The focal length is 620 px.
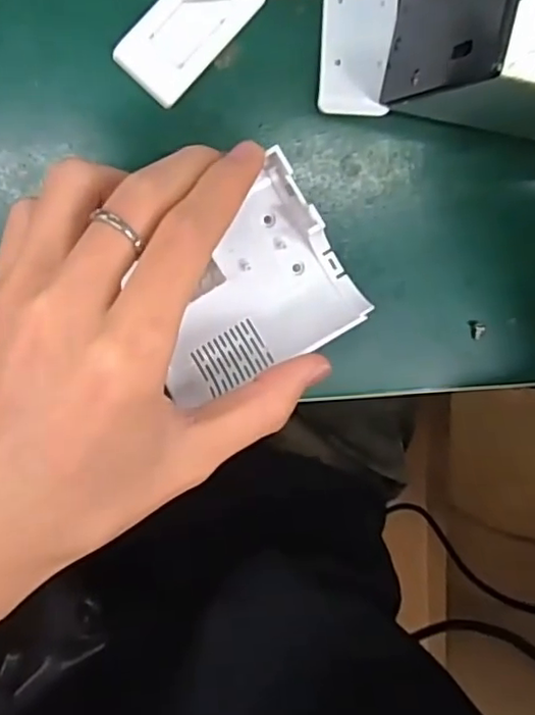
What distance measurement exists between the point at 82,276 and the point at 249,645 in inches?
6.97

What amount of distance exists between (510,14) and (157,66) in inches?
4.42

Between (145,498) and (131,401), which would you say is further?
(145,498)

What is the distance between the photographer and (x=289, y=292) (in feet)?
0.765

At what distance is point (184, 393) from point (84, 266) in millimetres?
77

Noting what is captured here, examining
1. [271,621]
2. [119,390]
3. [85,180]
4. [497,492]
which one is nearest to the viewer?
[119,390]

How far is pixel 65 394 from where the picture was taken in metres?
0.162

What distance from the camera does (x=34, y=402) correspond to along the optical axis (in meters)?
0.165

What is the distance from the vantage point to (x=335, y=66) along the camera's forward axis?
0.221 metres

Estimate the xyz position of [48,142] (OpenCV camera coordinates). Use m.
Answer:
(-0.080, -0.078, 0.210)

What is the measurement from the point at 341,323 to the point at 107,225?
9.1 centimetres

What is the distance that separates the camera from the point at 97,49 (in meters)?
0.203

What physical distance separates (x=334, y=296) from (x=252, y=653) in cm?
14.9

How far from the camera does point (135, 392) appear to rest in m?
0.165

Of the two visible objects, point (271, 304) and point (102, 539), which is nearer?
point (102, 539)

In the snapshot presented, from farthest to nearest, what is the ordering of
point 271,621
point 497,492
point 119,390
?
point 497,492, point 271,621, point 119,390

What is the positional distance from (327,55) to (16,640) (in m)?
0.228

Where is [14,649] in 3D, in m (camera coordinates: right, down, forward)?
(-0.082, 0.093, 0.208)

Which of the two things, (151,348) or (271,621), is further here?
(271,621)

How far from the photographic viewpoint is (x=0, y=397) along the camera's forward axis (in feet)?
0.557

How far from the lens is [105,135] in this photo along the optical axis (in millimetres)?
213

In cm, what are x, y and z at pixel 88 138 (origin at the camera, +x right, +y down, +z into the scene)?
(-6.6, -8.0, 21.3)

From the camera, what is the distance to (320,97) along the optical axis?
8.85 inches
